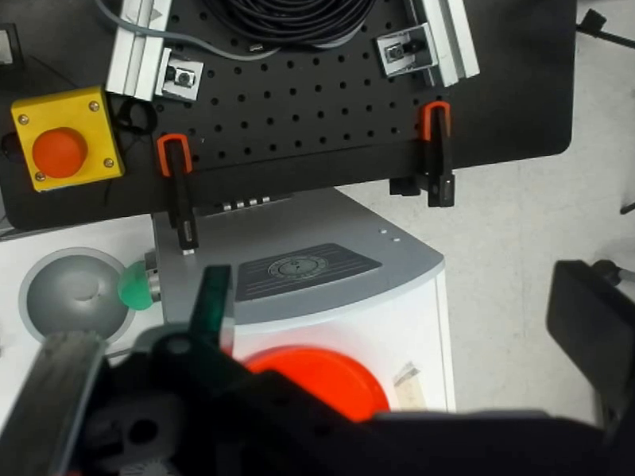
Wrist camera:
For the spot at [416, 275] and the sink at [78, 295], whose distance to the camera is larger?
Answer: the sink at [78, 295]
between the spot at [485, 204] and the spot at [386, 330] which is further from camera
Answer: the spot at [485, 204]
The spot at [335, 293] vs the spot at [492, 327], which is nearer the lens?
Answer: the spot at [335, 293]
Which is the more faraway one, the spot at [375, 259] or the spot at [53, 121]?
Answer: the spot at [375, 259]
